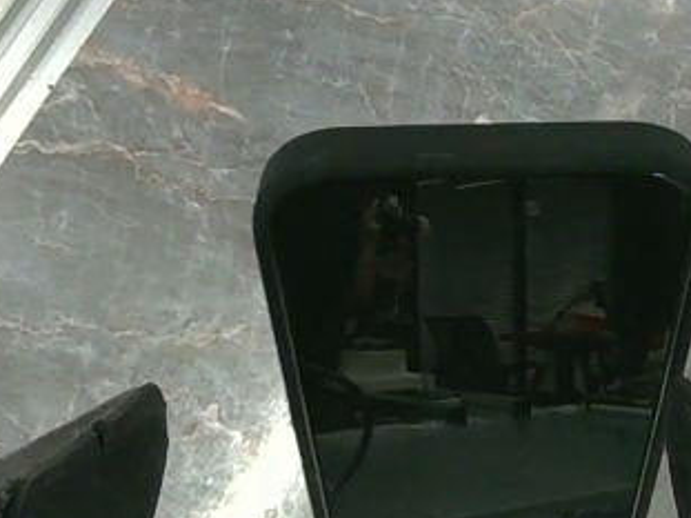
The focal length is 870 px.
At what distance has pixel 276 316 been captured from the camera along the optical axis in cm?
15.4

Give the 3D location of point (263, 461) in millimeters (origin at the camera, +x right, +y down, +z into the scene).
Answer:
(-30, 76, 328)

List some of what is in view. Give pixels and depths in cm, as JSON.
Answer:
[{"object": "black phone", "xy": [483, 363], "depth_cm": 15.8}]

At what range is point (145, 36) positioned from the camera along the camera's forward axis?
1.152 feet

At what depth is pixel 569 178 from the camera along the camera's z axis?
131mm

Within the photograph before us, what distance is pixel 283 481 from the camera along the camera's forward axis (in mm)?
326

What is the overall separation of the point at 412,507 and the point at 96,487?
8.7 centimetres

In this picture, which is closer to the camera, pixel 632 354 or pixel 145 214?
pixel 632 354

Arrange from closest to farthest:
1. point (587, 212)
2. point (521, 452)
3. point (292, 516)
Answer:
1. point (587, 212)
2. point (521, 452)
3. point (292, 516)

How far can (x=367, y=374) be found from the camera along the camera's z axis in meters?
0.162

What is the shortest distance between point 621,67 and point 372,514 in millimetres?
209

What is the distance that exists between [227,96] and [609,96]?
0.479 feet

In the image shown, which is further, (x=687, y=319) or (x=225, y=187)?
(x=225, y=187)

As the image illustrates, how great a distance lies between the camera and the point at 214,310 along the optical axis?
0.336m

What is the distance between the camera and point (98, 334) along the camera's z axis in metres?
0.341

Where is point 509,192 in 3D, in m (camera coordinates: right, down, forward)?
(0.026, -0.010, 0.134)

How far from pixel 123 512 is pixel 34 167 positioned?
247 millimetres

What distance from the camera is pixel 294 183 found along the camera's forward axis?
5.37 inches
